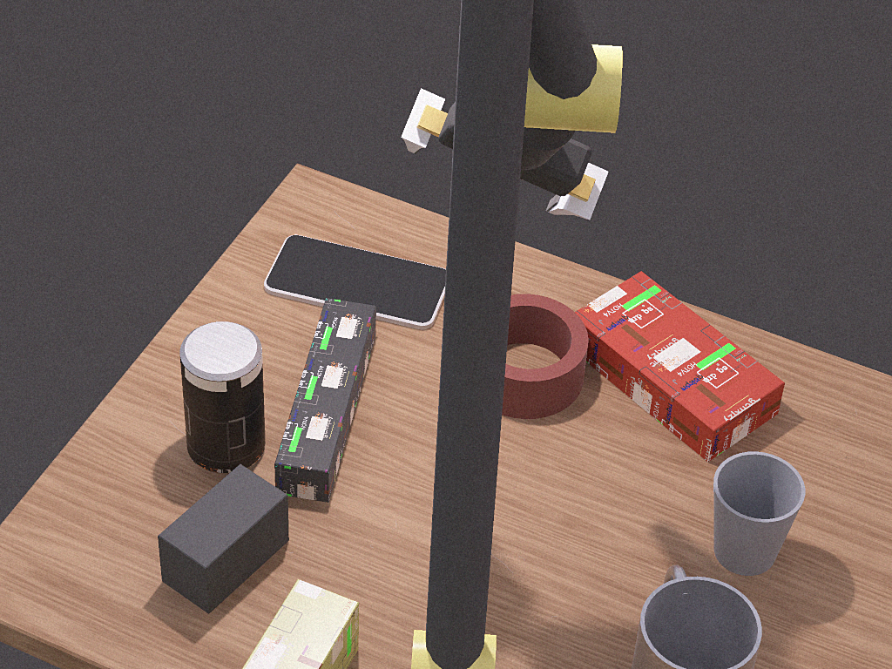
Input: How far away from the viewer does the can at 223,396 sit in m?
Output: 1.70
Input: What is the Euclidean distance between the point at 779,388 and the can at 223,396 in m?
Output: 0.48
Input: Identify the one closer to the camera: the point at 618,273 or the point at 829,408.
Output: point at 829,408
